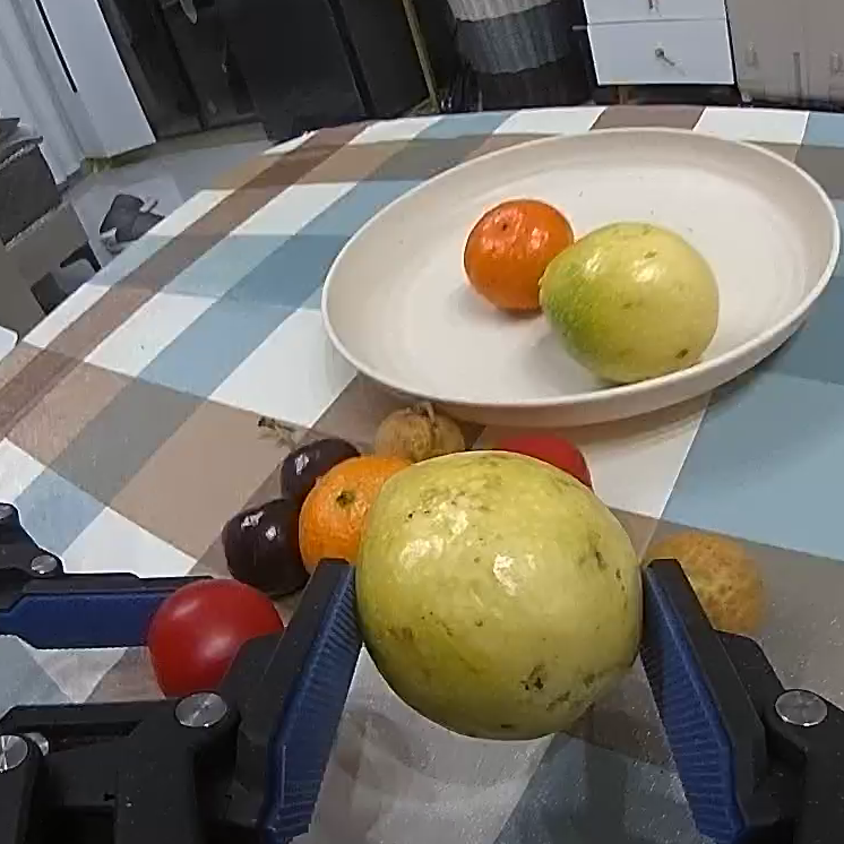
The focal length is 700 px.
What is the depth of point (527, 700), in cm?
10.5
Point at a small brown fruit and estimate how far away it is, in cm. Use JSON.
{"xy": [732, 592], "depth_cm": 14.8}
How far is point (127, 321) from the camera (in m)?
0.400
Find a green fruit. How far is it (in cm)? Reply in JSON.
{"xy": [499, 586], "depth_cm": 10.5}
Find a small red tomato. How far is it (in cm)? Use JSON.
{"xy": [204, 622], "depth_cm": 14.7}
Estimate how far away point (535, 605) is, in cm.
10.4
